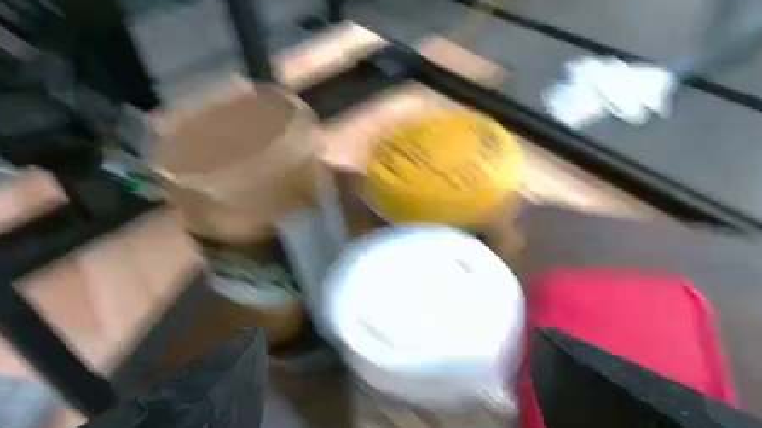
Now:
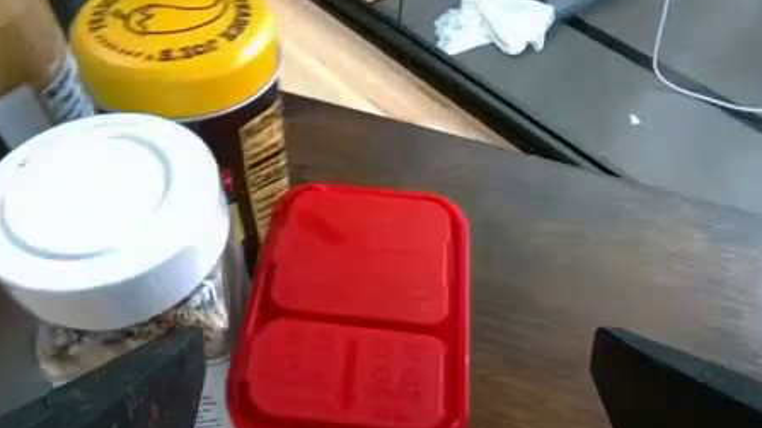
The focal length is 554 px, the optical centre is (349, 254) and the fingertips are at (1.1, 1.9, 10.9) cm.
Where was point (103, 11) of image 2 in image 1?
[390, 152]
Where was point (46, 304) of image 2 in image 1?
[400, 385]
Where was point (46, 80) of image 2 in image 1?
[316, 199]
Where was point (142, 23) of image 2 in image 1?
[420, 159]
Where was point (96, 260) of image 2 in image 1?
[438, 349]
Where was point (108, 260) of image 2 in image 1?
[454, 353]
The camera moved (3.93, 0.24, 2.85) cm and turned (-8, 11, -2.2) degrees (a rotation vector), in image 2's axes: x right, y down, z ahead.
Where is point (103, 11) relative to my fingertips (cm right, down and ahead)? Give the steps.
Match in image 1: (390, 152)
Lens distortion: small
Corrected for the turn = (390, 152) rotated by (8, -11, 2.2) degrees = (288, 68)
Disparity in x = 288 − 103 = 185 px
Pixels from centre = 288 − 349 = -61 px
Depth = (focal length × move right − pixels from centre × move ahead) / disparity = (554 × 3.93 − (-61) × 2.85) / 185 = (2177.22 − (-173.85)) / 185 = 2351.07 / 185 = 12.7 cm
Right of the camera = (x − centre x) × depth / focal length = (103 − 349) × 12.7 / 554 = -5.6 cm
Down from the camera = (y − centre y) × depth / focal length = (11 − 254) × 12.7 / 554 = -5.6 cm
From the fingertips = (right, down, depth) − fingertips = (-5.6, -5.6, 12.7) − (1.1, 1.9, 10.9) = (-6.7, -7.5, 1.8) cm
Would closing now pinch that exact spot? no
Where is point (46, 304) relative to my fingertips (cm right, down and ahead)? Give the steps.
Match in image 1: (400, 385)
Lens distortion: small
Corrected for the turn = (400, 385) rotated by (8, -11, 2.2) degrees = (290, 305)
Disparity in x = 290 − 46 = 244 px
Pixels from centre = 290 − 349 = -59 px
Depth = (focal length × move right − pixels from centre × move ahead) / disparity = (554 × 3.93 − (-59) × 2.85) / 244 = (2177.22 − (-168.15)) / 244 = 2345.37 / 244 = 9.6 cm
Right of the camera = (x − centre x) × depth / focal length = (46 − 349) × 9.6 / 554 = -5.3 cm
Down from the camera = (y − centre y) × depth / focal length = (304 − 254) × 9.6 / 554 = 0.9 cm
From the fingertips = (right, down, depth) − fingertips = (-5.3, 0.9, 9.6) − (1.1, 1.9, 10.9) = (-6.4, -1.0, -1.3) cm
Would closing now pinch that exact spot? no
